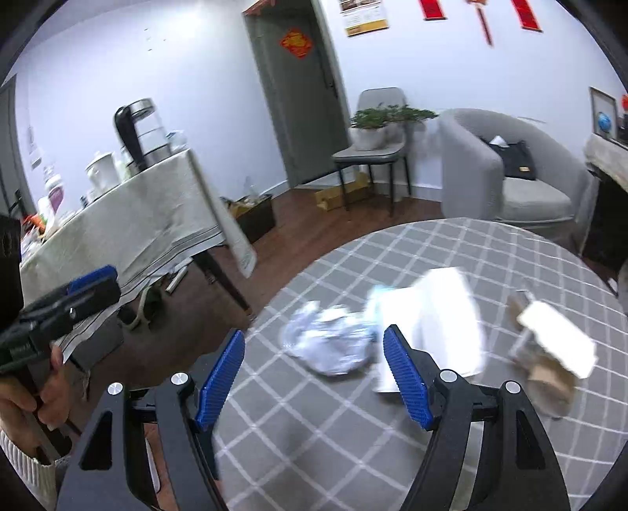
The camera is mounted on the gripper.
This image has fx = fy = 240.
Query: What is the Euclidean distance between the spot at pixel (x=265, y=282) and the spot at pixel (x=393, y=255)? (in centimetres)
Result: 97.7 centimetres
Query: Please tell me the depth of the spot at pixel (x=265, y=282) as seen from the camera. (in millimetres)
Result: 1205 millimetres
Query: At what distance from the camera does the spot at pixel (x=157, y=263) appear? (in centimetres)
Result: 56.0 centimetres
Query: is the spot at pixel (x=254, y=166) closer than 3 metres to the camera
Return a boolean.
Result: True
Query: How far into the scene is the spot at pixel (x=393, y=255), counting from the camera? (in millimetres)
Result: 297 millimetres
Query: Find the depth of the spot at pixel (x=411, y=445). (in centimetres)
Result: 12.1 centimetres
